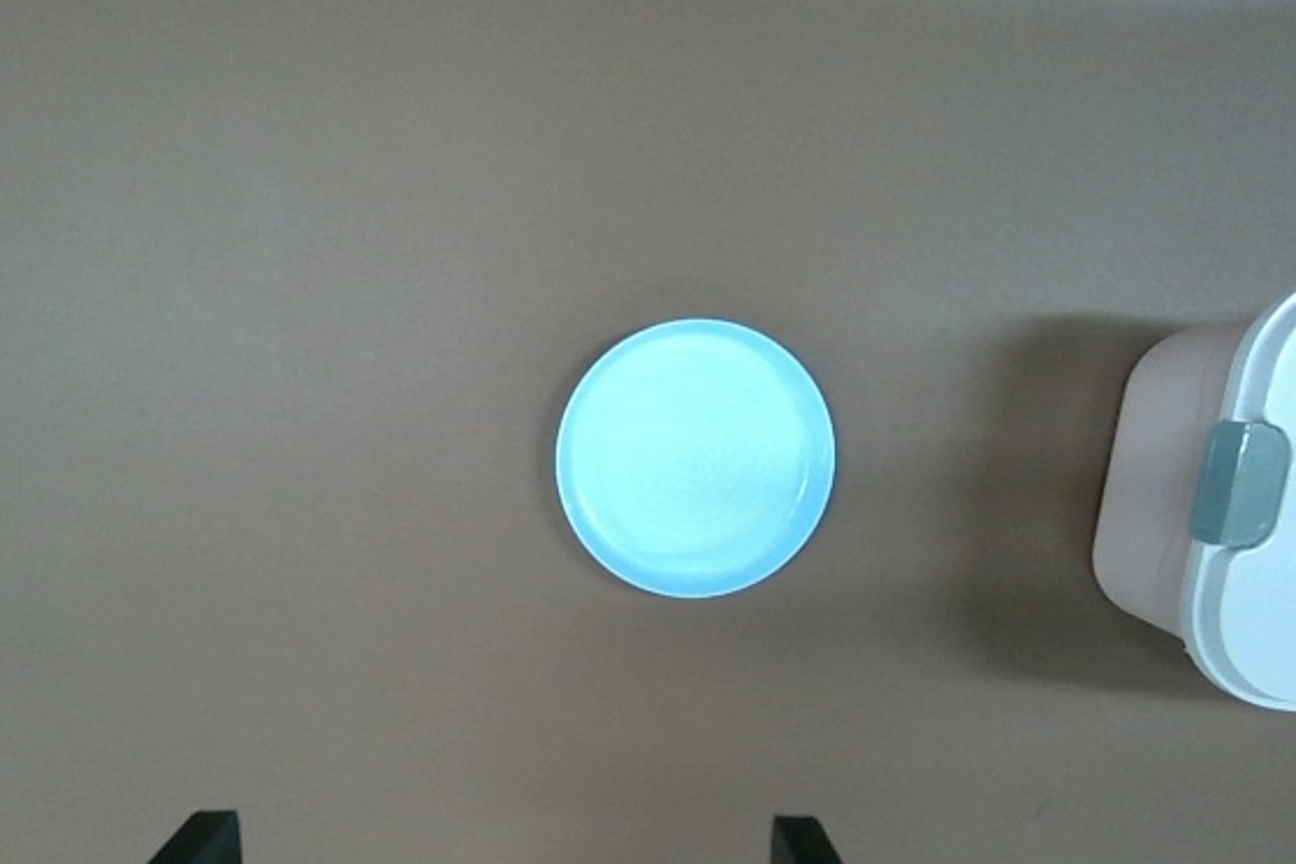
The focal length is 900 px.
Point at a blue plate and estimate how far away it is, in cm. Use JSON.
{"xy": [696, 452], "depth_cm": 61.1}
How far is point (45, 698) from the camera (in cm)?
63.3
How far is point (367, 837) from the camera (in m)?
0.652
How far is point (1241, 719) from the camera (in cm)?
64.7
